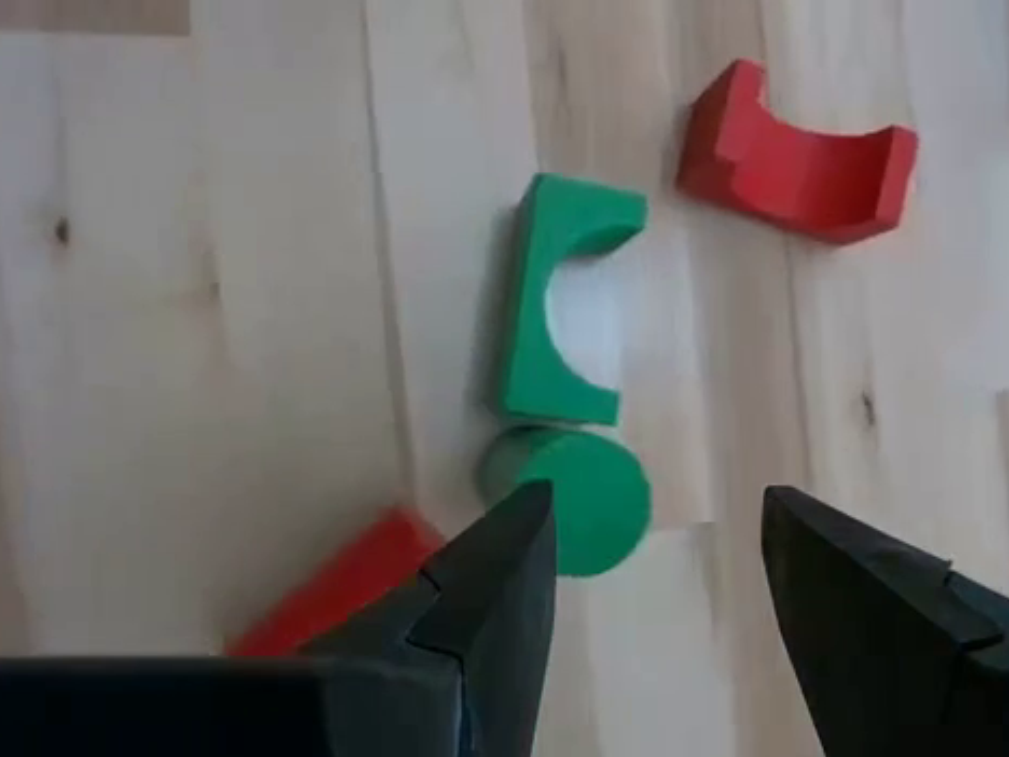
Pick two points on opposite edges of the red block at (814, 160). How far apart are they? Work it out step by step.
Physical size: about 6.5 cm
Endpoints: (691, 117), (904, 193)
Apparent size = sqrt((904 - 691)^2 + (193 - 117)^2) = 226 px
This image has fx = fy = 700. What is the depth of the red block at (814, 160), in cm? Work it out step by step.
Distance = focal length * physical size / apparent size = 700 * 6.5 / 226 = 20.1 cm
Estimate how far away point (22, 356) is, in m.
0.166
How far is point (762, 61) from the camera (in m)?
0.221
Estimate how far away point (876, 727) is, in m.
0.071
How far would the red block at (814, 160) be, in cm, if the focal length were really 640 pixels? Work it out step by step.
Distance = focal length * physical size / apparent size = 640 * 6.5 / 226 = 18.4 cm
